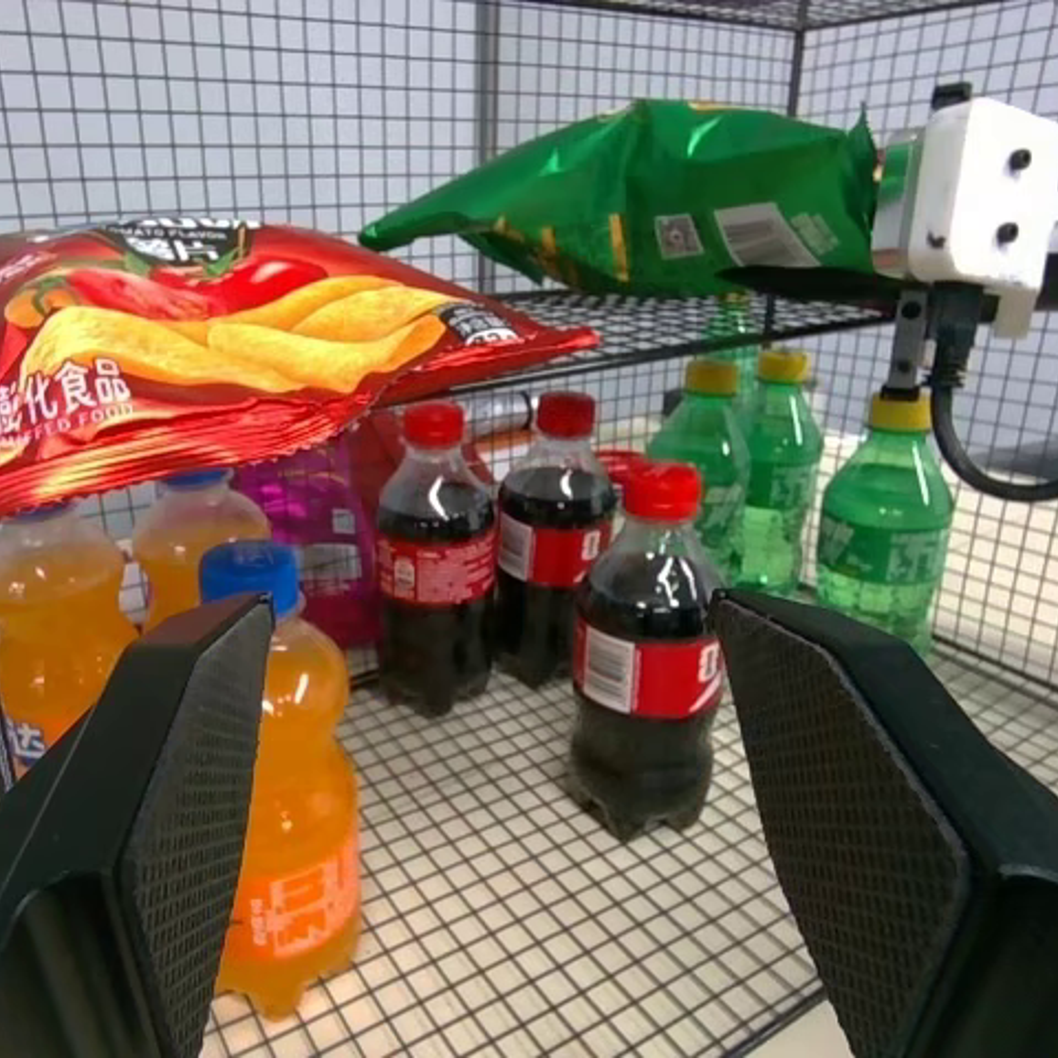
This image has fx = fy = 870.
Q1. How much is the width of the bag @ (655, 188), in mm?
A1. 66mm

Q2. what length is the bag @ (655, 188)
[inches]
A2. 6.3in

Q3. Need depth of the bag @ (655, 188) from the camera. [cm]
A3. 30.5cm

